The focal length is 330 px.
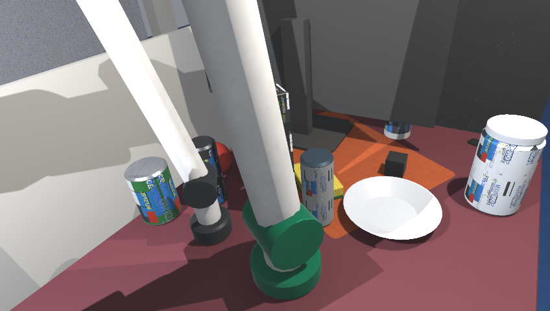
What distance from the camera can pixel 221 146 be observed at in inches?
27.57

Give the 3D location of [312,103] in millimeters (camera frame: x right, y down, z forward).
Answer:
(92, -125, 790)

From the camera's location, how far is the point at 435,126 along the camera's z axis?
0.811 m

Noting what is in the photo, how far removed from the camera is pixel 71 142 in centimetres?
81.3

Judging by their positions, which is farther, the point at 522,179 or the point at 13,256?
the point at 13,256

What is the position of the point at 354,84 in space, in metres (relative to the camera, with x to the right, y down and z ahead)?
(0.172, -0.154, 0.709)

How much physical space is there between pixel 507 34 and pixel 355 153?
54.9 cm

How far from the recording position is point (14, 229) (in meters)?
0.756

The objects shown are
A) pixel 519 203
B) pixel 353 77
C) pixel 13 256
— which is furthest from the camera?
pixel 13 256

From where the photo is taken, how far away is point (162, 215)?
59.5 cm

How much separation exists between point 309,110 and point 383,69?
0.198m

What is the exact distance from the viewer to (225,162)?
0.696 meters

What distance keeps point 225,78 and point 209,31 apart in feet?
0.135

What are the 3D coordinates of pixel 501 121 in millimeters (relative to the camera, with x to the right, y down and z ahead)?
(352, -53, 509)

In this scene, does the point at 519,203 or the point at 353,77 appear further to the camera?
the point at 353,77

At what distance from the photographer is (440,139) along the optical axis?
760 millimetres

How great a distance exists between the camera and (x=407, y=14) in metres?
0.587

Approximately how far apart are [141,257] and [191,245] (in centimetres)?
8.3

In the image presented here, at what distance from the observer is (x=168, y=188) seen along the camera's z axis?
58.7 centimetres

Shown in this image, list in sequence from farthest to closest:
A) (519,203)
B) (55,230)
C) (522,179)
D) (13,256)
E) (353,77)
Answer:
(55,230) > (13,256) > (353,77) > (519,203) > (522,179)

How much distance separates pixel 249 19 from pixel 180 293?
1.307ft

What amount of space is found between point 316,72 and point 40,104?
628 mm

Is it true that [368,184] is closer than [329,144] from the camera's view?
Yes
